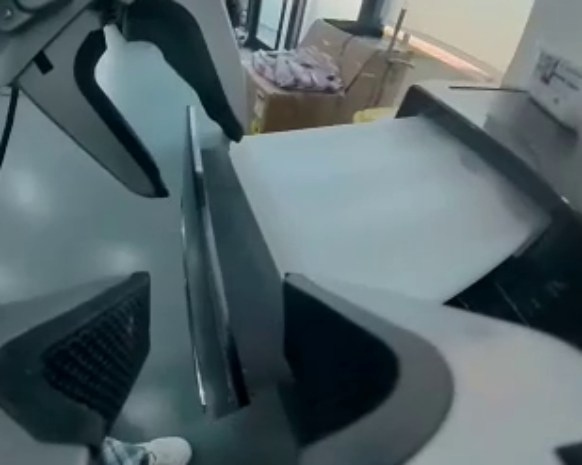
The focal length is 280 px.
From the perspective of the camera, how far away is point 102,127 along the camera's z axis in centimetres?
10.9

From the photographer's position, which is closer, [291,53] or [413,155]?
[413,155]

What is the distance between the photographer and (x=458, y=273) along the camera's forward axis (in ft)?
0.647

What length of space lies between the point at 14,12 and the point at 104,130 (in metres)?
0.069

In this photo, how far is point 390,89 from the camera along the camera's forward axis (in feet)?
3.700

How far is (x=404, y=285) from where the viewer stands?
18.4 centimetres

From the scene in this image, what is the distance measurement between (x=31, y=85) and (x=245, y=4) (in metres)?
3.496

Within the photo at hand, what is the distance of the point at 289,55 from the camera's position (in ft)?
4.146

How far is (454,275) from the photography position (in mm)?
196

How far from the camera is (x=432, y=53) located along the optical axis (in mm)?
1294

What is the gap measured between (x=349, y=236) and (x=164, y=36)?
6.35 inches

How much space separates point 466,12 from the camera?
107.3cm

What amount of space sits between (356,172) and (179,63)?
0.151 meters

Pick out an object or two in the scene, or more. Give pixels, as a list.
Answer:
- panel (217, 234)

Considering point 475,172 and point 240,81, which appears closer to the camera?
point 240,81

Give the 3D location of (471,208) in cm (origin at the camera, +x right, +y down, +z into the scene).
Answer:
(14.6, -1.2, 22.5)

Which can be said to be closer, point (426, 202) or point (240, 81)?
point (240, 81)

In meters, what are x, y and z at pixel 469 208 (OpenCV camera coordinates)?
(0.144, -0.012, 0.225)
